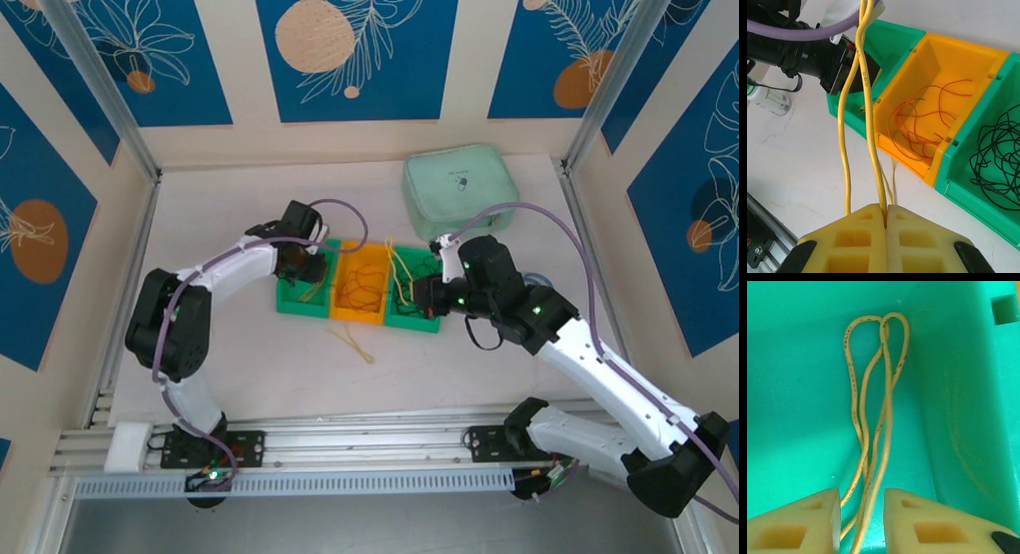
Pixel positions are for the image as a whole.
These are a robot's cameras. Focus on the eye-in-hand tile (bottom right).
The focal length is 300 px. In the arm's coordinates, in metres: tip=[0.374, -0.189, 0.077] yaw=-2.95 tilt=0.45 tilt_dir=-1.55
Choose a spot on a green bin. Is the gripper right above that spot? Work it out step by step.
Green bin: pixel (766, 290)
Where the gripper would land: (853, 463)
Error right in the image ≈ -0.030 m
Error up in the image ≈ 0.068 m
Image right, in the arm's axes = (cos(yaw), sin(yaw)) = (cos(-2.95), sin(-2.95)) = (-0.982, -0.190)
Image up, in the arm's axes = (-sin(yaw), cos(yaw)) = (0.190, -0.982)
Move = error right * image right + error up * image up = -0.030 * (-0.982, -0.190) + 0.068 * (0.190, -0.982) = (0.042, -0.061) m
New position = tip + move = (0.374, -0.189) + (0.042, -0.061) = (0.416, -0.250) m
Distance to move = sqrt(0.042^2 + (-0.061)^2) = 0.074 m
Lined up (within 0.02 m)? 0.074 >= 0.02, so no
